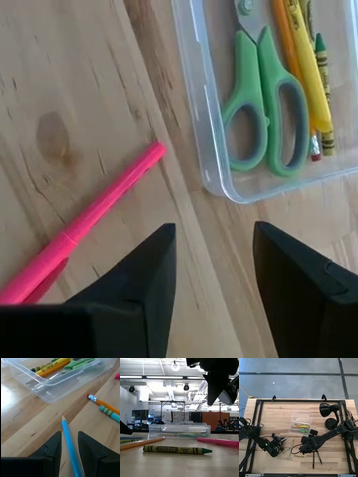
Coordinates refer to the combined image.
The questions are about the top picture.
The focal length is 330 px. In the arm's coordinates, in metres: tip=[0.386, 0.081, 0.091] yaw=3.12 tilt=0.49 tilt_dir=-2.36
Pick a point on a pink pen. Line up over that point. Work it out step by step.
Pink pen: pixel (80, 227)
Where the gripper would land: (142, 207)
Error right in the picture ~ -0.038 m
Error up in the picture ~ -0.009 m
Picture right, in the arm's axes = (cos(yaw), sin(yaw)) = (cos(3.12), sin(3.12)) = (-1.000, 0.022)
Picture up, in the arm's axes = (-sin(yaw), cos(yaw)) = (-0.022, -1.000)
Move = error right * picture right + error up * picture up = -0.038 * (-1.000, 0.022) + (-0.009) * (-0.022, -1.000) = (0.038, 0.008) m
New position = tip + move = (0.386, 0.081) + (0.038, 0.008) = (0.424, 0.089) m
Length of the move = sqrt(0.038**2 + 0.008**2) = 0.039 m
Lined up to begin with (within 0.02 m)? 0.039 >= 0.02, so no
